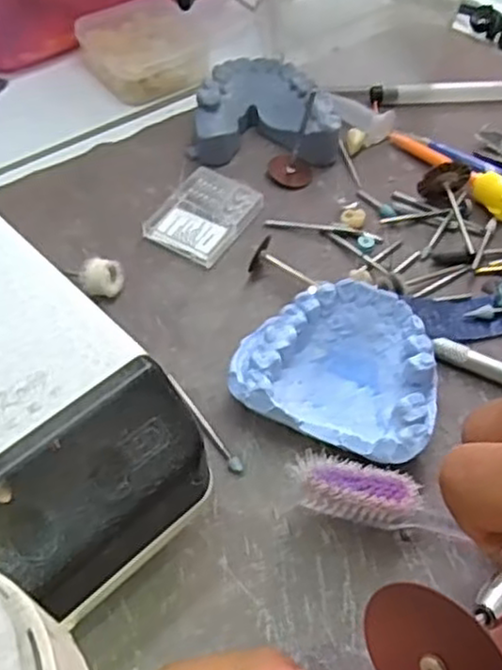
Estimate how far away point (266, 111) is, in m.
0.325
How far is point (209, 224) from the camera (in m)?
0.303
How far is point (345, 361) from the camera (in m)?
0.236
